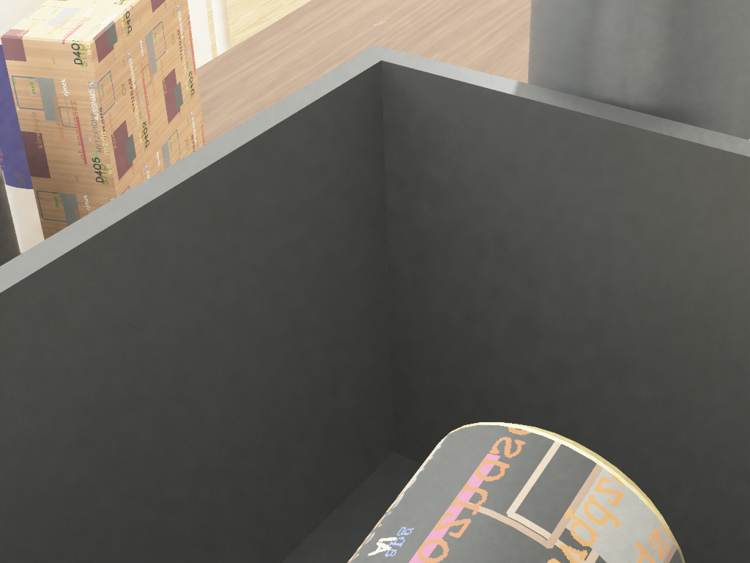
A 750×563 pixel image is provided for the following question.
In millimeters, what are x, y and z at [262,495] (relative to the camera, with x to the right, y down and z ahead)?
(-38, 72, 415)

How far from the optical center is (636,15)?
1.158 ft

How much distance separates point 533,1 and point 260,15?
232.4 cm

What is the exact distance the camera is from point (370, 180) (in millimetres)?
411

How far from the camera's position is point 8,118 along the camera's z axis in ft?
1.893

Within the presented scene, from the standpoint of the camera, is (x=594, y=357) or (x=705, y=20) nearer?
(x=705, y=20)

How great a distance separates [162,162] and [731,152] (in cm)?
27.2

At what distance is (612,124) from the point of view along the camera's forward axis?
0.354 meters

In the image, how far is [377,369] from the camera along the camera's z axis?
45.5cm

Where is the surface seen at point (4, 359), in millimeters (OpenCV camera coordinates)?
(-90, 19, 298)

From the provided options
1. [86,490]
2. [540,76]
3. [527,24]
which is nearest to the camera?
[86,490]

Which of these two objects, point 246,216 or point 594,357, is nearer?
point 246,216

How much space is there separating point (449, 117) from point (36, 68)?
0.174m

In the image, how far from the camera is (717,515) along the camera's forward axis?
0.402 m

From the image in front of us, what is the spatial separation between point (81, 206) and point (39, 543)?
20.0 cm

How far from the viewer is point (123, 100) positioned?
0.487 metres

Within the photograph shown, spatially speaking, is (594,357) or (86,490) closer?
(86,490)

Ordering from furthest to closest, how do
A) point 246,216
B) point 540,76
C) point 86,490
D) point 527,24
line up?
1. point 527,24
2. point 540,76
3. point 246,216
4. point 86,490

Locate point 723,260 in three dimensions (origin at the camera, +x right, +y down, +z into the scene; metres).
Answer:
(0.100, -0.006, 0.354)

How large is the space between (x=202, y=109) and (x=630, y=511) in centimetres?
54.6

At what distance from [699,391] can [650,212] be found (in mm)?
61

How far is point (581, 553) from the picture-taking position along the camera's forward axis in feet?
0.810

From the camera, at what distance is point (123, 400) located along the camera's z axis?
0.340 meters
